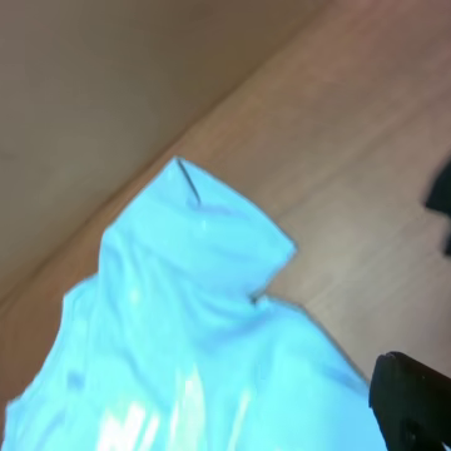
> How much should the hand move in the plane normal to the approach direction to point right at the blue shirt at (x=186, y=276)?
right 0.003 meters, down 0.200 meters
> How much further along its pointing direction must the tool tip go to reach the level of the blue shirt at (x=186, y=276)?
0.364 meters
